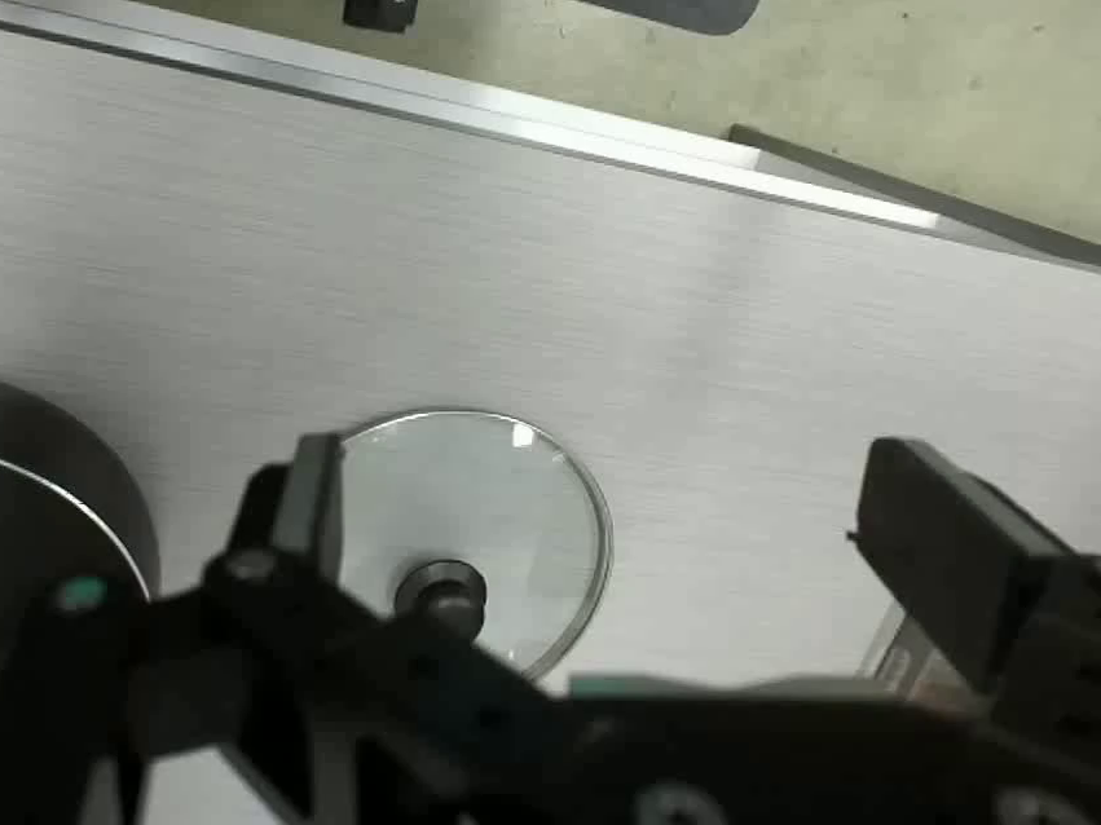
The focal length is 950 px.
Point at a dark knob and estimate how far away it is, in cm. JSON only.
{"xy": [444, 587], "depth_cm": 59.0}
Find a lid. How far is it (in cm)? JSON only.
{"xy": [472, 493], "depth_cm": 61.4}
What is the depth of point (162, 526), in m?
0.580
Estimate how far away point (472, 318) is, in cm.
56.6
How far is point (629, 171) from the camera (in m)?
0.550
